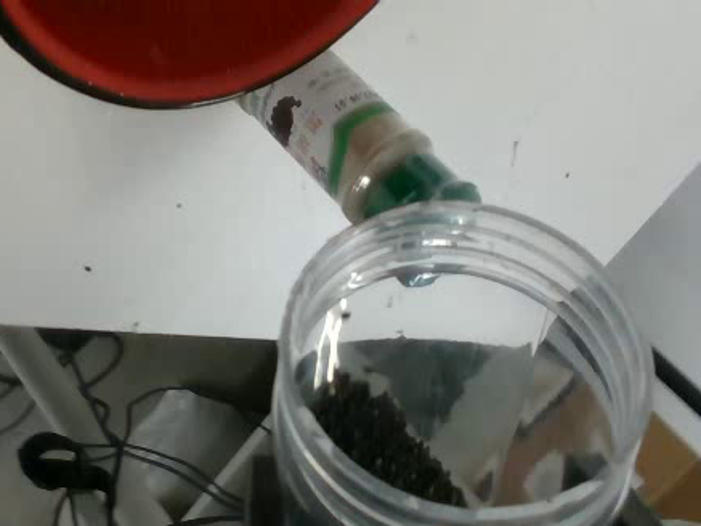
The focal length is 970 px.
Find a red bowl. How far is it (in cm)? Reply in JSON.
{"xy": [166, 40], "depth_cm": 26.5}
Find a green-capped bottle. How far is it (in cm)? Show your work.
Pixel: (366, 135)
Edge pixels: (321, 185), (396, 113)
Size in pixels = √((396 - 321)² + (185 - 113)²) = 104 px
Actual size ≈ 3.4 cm
Distance from the camera = focal length × actual size / size in pixels = 970 × 3.4 / 104 = 31.7 cm
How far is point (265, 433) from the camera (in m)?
1.406
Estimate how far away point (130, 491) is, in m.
0.861
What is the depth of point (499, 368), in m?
0.189
